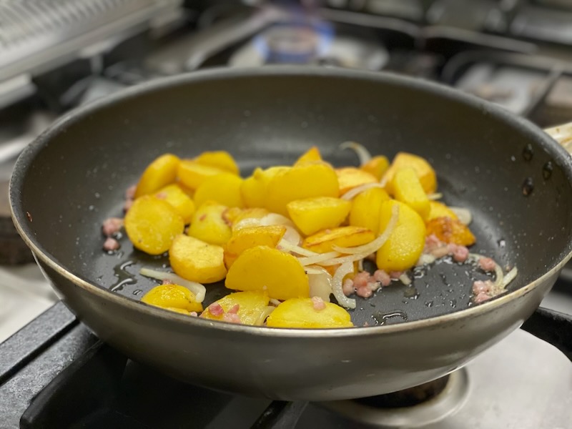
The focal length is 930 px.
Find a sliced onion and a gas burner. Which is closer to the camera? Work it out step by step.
Sliced onion: at (176, 281), depth ~ 51.9 cm
Gas burner: at (310, 48), depth ~ 83.5 cm
Compare the depths: 51.9 < 83.5
Closer: sliced onion
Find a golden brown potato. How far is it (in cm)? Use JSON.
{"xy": [308, 314], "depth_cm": 45.8}
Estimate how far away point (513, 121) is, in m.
0.571
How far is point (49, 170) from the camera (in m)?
0.536
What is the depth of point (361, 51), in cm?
88.7
